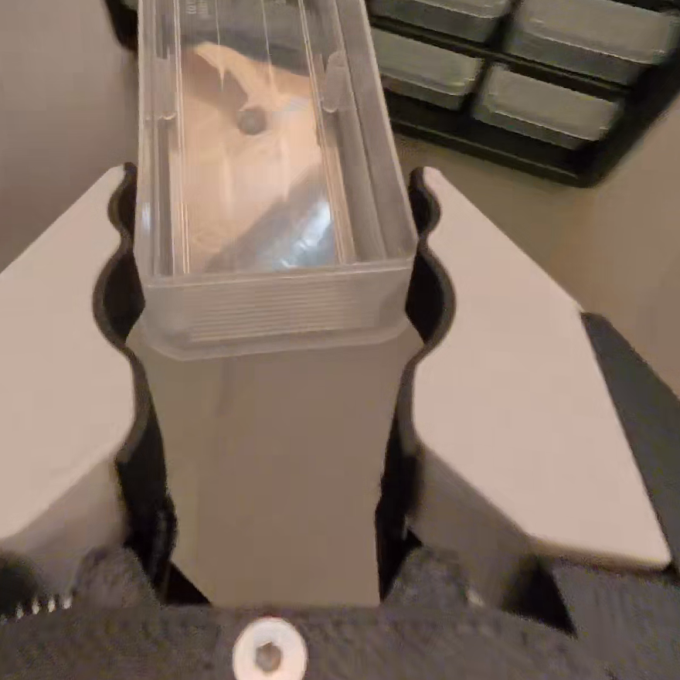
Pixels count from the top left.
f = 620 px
farther one between the spot at (372, 396) and the spot at (268, 281)	The spot at (372, 396).
more distant of the spot at (557, 564) / the spot at (338, 329)	The spot at (338, 329).
depth reading for the spot at (588, 339)	3.6 inches.
line length the spot at (557, 564) to the spot at (372, 396)	8.3 inches.
the spot at (35, 322) vs the spot at (218, 10) nearer	The spot at (35, 322).
